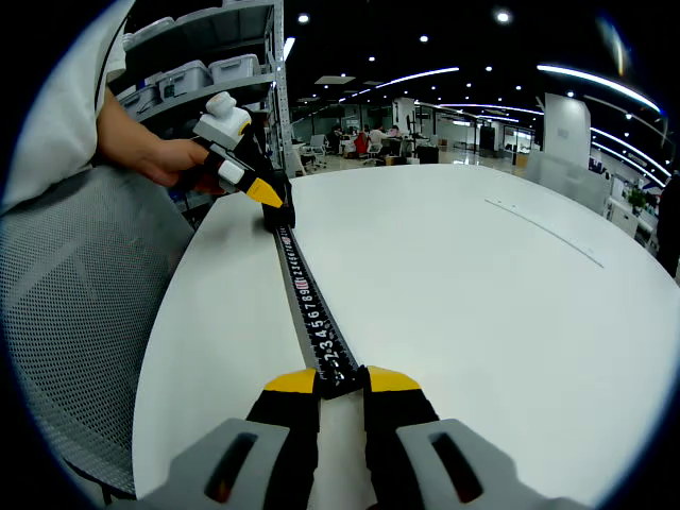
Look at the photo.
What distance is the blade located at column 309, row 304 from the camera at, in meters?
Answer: 0.17
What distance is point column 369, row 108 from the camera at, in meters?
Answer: 5.15
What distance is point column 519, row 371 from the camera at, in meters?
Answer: 0.10
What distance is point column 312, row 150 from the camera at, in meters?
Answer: 4.56
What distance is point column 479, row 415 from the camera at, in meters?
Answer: 0.09
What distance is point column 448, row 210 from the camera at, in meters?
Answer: 0.35
